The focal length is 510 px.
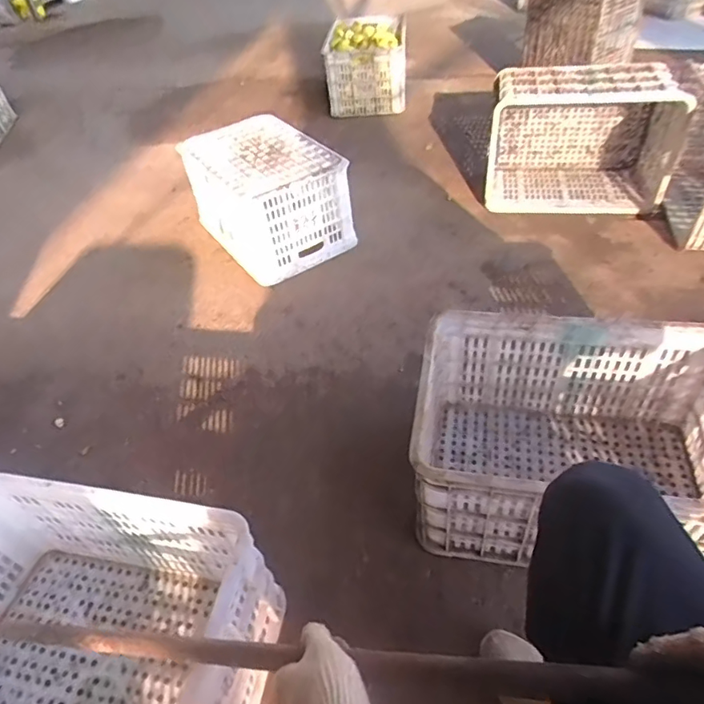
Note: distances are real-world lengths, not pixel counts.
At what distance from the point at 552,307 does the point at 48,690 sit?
4.181ft

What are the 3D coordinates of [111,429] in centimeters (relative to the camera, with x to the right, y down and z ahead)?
(-53.5, 17.3, 115.1)

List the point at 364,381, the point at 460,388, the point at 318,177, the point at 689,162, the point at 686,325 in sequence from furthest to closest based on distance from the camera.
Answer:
the point at 689,162 → the point at 318,177 → the point at 364,381 → the point at 460,388 → the point at 686,325

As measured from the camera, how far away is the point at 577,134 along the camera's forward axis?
1658mm

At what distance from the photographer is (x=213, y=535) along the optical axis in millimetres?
751

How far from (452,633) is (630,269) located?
3.408 feet

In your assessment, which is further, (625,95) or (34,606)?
(625,95)

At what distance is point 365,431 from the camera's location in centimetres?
110.6

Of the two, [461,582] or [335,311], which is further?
[335,311]

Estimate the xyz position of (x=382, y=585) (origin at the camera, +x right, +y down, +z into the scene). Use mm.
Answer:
(54, 411, 908)

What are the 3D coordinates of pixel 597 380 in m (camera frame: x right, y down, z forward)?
(0.469, 0.055, 0.977)

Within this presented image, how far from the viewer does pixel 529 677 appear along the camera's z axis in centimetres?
39.3

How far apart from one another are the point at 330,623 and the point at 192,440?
1.583ft

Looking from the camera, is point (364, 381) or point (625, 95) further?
point (625, 95)

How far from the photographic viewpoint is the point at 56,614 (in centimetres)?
88.7

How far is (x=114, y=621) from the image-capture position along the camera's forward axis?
2.863 ft

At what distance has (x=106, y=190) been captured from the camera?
74.95 inches

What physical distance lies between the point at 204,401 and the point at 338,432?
32.8cm

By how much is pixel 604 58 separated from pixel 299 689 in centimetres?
249.7

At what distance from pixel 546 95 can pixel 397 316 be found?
750 millimetres

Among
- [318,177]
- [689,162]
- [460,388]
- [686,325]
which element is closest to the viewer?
[686,325]

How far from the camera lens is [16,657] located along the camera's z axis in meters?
0.843

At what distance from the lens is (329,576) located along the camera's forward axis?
923 mm
